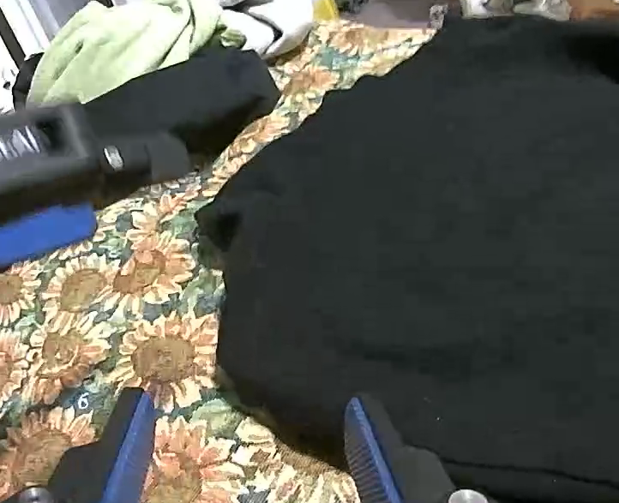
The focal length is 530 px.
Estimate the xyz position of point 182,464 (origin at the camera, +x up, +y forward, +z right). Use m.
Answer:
(-0.104, 0.237, -0.060)

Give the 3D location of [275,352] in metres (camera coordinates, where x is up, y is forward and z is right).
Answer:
(-0.047, 0.244, -0.015)

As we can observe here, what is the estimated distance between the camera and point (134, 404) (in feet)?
0.342

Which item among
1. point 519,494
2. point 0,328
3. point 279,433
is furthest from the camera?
point 0,328

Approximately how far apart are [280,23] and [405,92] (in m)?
0.242

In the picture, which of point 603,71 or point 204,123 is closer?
point 603,71

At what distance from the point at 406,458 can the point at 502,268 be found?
0.612 feet

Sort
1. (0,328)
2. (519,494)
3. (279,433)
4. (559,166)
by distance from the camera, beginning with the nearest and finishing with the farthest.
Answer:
(519,494), (279,433), (559,166), (0,328)

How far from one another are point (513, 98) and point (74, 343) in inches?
14.10

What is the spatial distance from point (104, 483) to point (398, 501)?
0.163ft

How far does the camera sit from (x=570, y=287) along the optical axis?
0.233 m

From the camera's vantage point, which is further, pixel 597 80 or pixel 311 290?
pixel 597 80

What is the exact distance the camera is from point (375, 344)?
23.5 centimetres

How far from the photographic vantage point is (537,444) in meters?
0.170

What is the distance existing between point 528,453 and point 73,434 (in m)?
0.233

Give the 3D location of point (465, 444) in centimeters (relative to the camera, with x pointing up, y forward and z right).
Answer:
(-7.0, 18.0, 5.9)

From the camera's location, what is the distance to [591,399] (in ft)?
0.581

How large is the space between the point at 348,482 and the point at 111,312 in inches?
7.93

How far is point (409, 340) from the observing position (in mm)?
232

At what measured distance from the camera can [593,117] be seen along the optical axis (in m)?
0.328

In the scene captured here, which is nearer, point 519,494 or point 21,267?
point 519,494

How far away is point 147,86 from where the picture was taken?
426 millimetres

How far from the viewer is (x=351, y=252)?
0.958 feet
